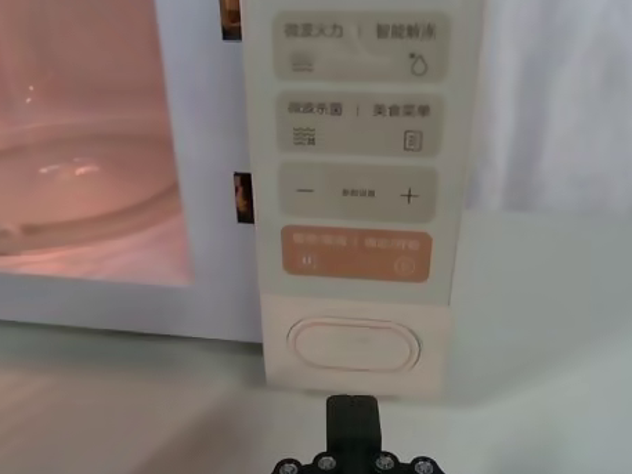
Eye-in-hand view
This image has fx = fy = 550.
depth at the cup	No cup visible
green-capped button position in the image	Green-capped button not visible
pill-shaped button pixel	<354, 343>
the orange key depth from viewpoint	21.6 centimetres
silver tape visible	No
